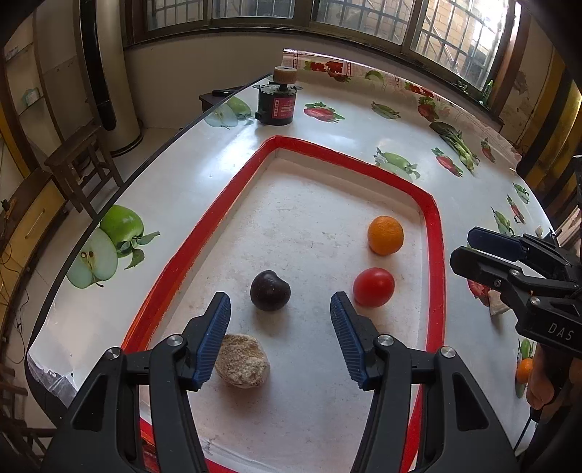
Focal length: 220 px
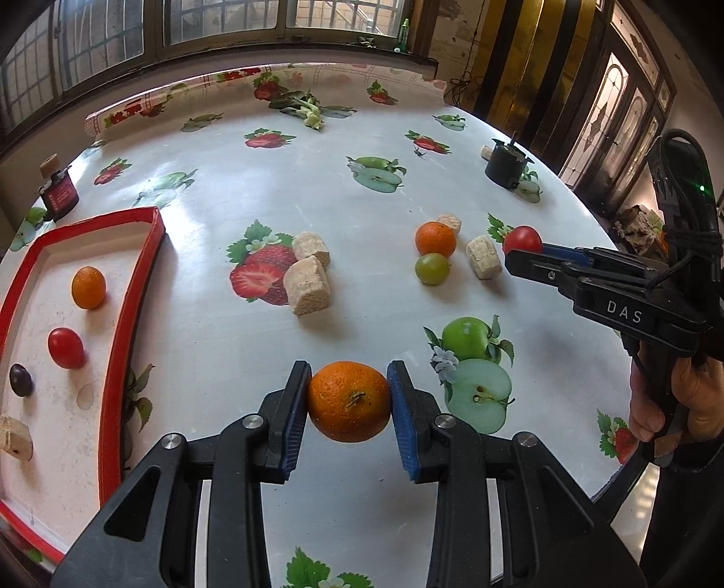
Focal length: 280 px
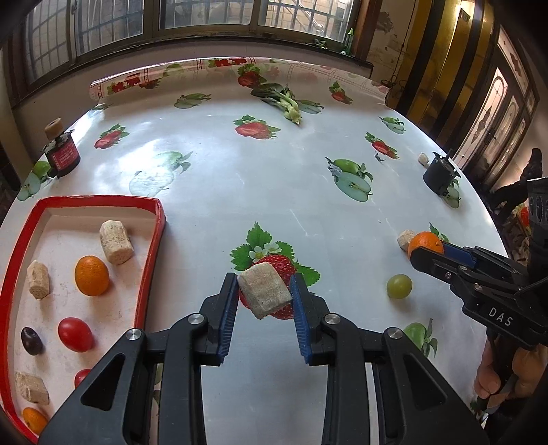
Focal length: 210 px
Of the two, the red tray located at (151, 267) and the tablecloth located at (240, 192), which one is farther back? tablecloth
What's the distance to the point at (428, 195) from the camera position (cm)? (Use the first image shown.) 21.3
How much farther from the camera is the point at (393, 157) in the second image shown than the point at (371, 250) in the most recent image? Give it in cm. 14.3
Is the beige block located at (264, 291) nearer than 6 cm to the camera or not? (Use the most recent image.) no
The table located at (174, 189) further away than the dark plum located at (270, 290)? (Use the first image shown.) yes
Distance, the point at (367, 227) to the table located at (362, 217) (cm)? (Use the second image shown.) 1.5
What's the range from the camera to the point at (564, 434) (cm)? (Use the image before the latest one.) 15.2
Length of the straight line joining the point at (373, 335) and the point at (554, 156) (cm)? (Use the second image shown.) 254.2
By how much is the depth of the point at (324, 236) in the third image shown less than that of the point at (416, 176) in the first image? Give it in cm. 7.0
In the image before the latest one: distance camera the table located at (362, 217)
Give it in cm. 26.1
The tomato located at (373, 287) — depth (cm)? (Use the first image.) 14.6
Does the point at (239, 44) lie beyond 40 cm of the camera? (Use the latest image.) yes
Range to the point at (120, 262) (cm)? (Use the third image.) 15.8
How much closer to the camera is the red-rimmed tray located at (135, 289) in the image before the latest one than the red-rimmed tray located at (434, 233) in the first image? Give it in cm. 3.7
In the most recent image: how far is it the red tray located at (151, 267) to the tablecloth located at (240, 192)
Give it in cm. 12.8
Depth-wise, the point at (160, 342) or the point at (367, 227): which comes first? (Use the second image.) point at (160, 342)
